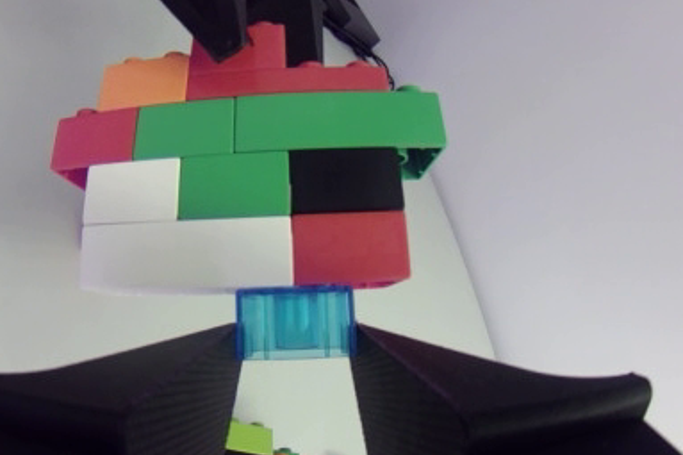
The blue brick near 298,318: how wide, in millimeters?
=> 19 mm
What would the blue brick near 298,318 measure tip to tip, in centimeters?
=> 3.1 cm
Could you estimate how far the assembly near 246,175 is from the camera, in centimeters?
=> 11.1 cm
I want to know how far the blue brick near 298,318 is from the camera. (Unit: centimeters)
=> 10.4 cm
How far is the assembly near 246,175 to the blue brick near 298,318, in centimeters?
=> 4.1 cm
